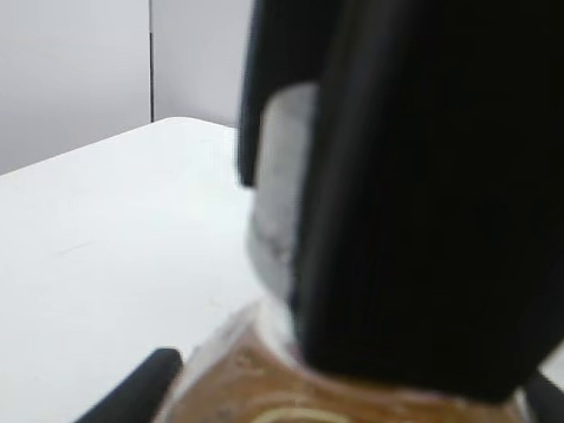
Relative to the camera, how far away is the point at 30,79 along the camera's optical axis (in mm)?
592

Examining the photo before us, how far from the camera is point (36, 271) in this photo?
37.1cm

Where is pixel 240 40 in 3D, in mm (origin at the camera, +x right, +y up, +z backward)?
(-45, 190, -655)

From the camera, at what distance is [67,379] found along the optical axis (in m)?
0.289

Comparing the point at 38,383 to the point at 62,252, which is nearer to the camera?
the point at 38,383

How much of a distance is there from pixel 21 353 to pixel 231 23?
1.489 feet

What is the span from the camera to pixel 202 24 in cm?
67.0

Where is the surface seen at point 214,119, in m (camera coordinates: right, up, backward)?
(-0.081, 0.111, -0.715)

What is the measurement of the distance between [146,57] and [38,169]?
25.2 cm

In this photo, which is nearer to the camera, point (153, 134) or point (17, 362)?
point (17, 362)

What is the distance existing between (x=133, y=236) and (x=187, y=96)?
0.338 m

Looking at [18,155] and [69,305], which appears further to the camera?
[18,155]

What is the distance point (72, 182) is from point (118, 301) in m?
0.183

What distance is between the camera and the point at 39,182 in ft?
1.607

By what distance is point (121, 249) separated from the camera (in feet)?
1.331

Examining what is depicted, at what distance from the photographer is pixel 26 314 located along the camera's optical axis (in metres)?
0.331

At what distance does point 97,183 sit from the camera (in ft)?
1.643

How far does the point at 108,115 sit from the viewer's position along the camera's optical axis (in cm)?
69.6

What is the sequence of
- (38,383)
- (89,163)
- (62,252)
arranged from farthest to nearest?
(89,163) > (62,252) > (38,383)

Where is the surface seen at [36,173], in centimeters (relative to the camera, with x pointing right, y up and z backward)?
(-20.6, 3.2, -50.6)

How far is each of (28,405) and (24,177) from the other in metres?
0.268

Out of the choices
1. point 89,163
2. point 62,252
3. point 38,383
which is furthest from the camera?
point 89,163

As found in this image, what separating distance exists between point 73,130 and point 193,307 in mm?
385
